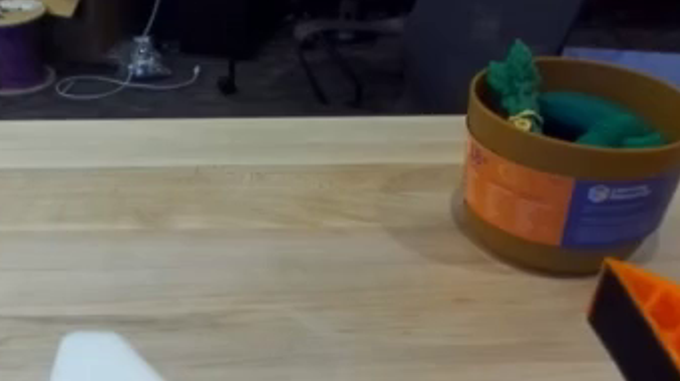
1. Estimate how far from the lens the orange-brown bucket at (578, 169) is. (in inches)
17.2 in.
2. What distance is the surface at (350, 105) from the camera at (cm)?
280.3 cm.
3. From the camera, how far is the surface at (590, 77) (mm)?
541 mm.
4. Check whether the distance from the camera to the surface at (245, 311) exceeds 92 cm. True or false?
False.
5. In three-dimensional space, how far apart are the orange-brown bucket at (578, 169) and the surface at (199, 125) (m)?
0.338 m.
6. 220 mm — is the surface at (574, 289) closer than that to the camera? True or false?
False.
